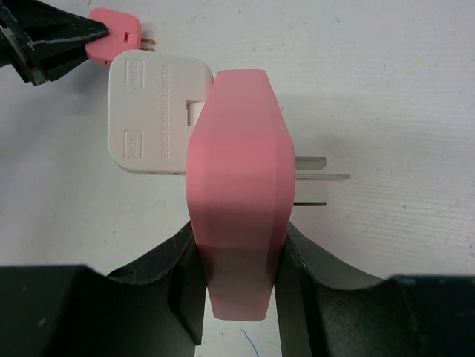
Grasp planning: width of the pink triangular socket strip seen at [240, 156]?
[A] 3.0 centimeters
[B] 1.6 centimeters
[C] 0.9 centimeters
[A]
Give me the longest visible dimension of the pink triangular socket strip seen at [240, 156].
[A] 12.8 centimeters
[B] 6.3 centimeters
[A]
